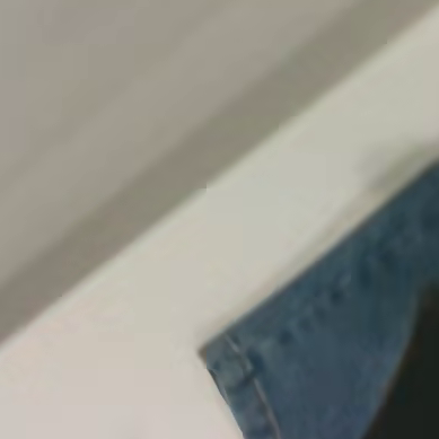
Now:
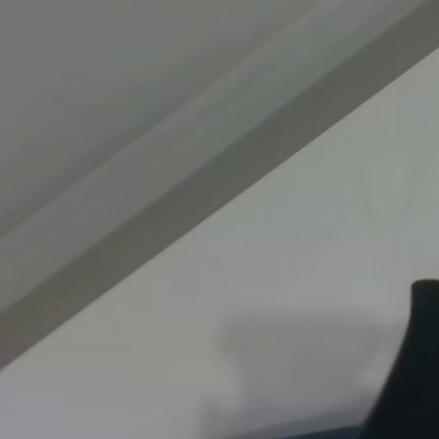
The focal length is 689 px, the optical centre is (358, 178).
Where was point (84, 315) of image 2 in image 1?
[258, 139]
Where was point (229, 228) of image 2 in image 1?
[421, 42]
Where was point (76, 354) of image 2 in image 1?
[252, 182]
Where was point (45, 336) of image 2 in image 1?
[219, 161]
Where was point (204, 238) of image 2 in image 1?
[391, 54]
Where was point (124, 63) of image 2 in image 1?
out of view
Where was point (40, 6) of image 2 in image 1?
out of view
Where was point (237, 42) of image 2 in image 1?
out of view
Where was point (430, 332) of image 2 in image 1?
on the gripper
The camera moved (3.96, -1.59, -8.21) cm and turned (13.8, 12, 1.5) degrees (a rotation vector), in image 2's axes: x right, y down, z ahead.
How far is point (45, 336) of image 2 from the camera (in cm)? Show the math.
Match in image 1: (219, 161)
Lens distortion: too large to triangulate
Estimated depth ≈ 43.5 cm
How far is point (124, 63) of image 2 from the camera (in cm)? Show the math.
Match in image 1: out of view, so can't triangulate
Estimated depth ≈ 37.8 cm
